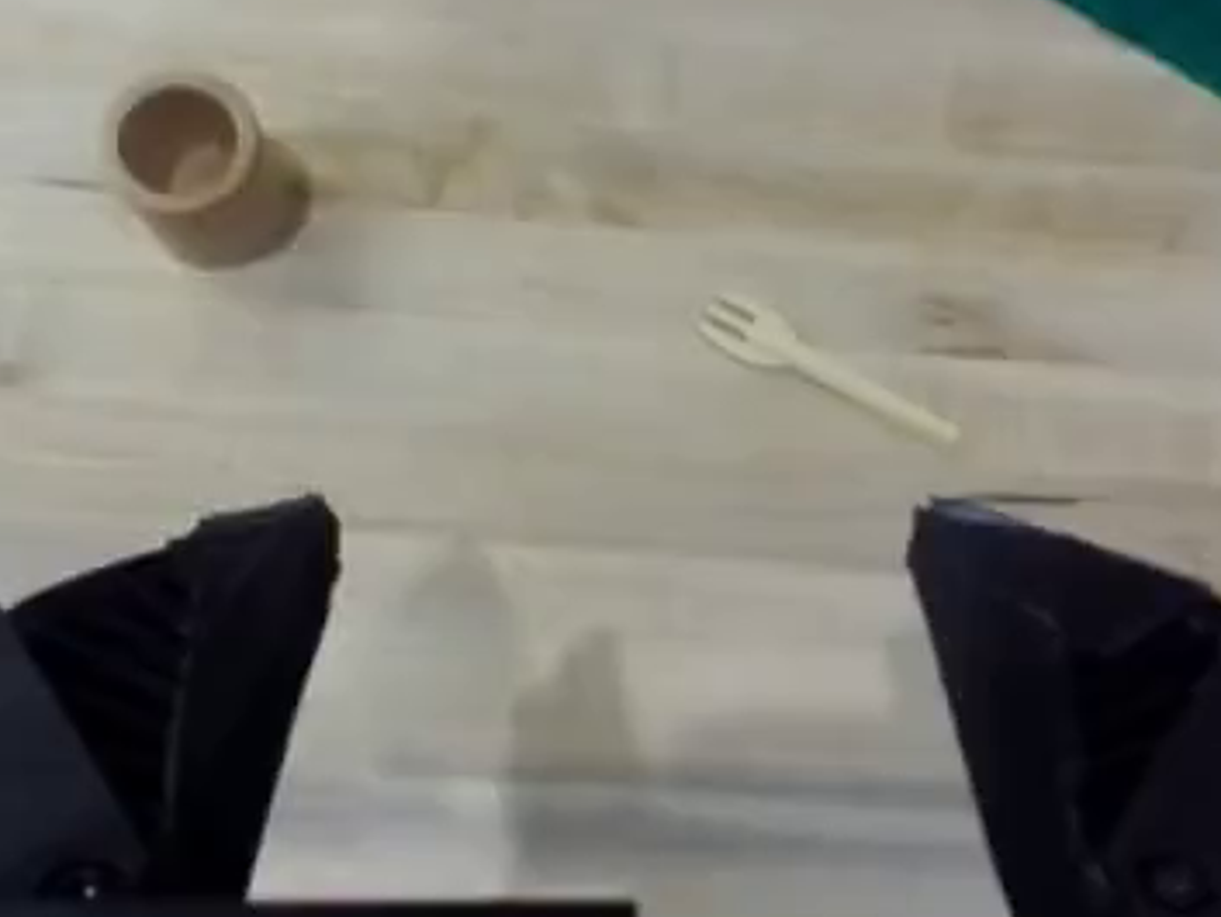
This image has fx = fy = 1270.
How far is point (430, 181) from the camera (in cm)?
52.5
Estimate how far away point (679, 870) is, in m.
0.463
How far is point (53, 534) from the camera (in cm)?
48.5
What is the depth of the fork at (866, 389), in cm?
50.8
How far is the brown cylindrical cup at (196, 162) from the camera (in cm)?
45.7
